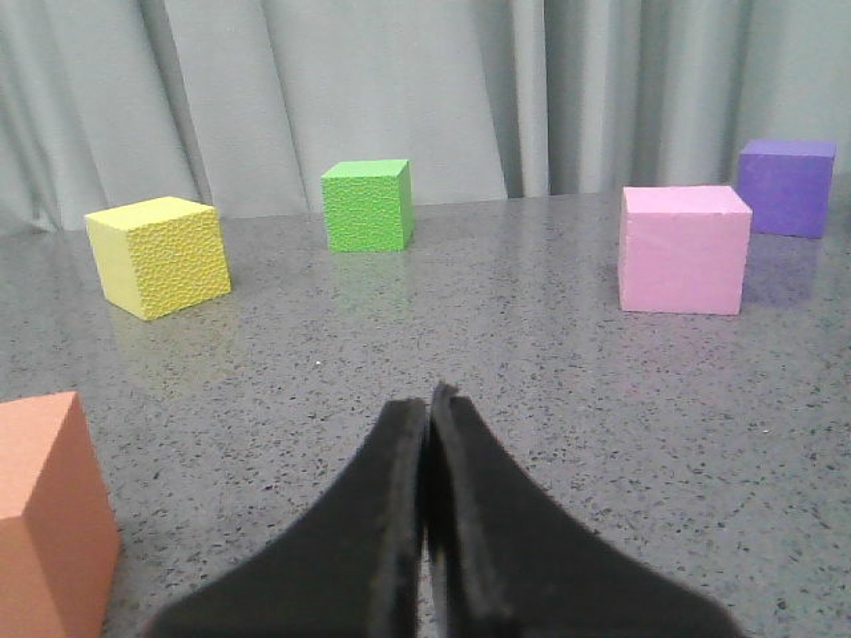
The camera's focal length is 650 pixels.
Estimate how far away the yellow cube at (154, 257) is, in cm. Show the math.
Physical size ≈ 8.4 cm
Edge pixels: (99, 271), (221, 241)
Size in the image = sqrt((221 - 99)^2 + (271 - 241)^2) = 126 px
Distance from the camera = focal length * physical size / size in the image = 650 * 8.4 / 126 = 43.3 cm
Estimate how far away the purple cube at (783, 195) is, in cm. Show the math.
Physical size ≈ 7.0 cm
Edge pixels: (780, 234), (788, 142)
Size in the image = sqrt((788 - 780)^2 + (234 - 142)^2) = 92 px
Distance from the camera = focal length * physical size / size in the image = 650 * 7.0 / 92 = 49.5 cm
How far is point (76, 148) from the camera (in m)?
0.612
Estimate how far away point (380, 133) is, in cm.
62.2
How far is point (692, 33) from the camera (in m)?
0.604
